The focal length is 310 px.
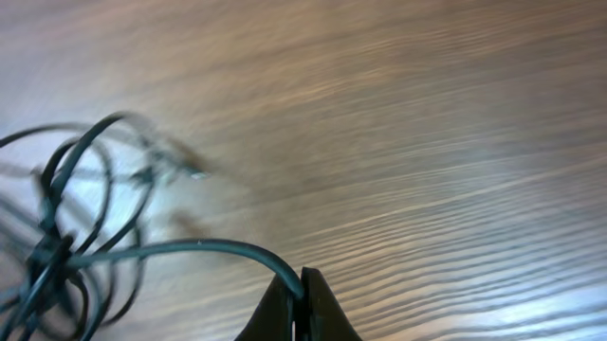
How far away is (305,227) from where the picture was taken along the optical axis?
0.279 metres

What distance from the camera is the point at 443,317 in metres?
0.270

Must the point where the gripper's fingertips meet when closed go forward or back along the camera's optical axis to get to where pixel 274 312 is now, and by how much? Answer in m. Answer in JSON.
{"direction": "back", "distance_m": 0.030}

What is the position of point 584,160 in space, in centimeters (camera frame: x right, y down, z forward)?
(25.5, -0.8, 27.3)

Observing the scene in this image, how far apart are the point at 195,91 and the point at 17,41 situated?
0.185 m

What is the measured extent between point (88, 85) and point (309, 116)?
0.215m

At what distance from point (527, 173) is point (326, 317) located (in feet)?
0.957

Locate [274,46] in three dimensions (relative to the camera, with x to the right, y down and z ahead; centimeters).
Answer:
(-2.4, -11.6, 28.9)

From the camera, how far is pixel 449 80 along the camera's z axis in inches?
11.06

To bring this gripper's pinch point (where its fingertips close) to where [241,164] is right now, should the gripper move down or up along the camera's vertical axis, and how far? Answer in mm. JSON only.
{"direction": "up", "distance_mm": 40}

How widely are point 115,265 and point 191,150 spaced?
128 millimetres

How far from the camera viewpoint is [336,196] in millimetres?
279

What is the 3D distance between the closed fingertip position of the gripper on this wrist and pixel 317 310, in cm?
3.0

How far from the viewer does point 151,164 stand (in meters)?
0.287

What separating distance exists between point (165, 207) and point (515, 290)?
0.324m

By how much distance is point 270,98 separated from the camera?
286mm

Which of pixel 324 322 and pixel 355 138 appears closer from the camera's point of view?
pixel 324 322

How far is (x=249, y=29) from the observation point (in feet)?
0.952

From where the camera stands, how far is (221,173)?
0.284 metres

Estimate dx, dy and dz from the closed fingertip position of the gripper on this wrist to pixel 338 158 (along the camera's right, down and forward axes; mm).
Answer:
(35, -45, 186)

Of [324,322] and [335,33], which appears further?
[335,33]

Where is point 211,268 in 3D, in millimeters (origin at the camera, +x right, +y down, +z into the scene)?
(-82, 90, 280)

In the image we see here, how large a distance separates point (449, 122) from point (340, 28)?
0.132m

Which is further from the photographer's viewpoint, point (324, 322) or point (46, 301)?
point (46, 301)

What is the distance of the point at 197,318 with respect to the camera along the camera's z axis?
0.912 feet
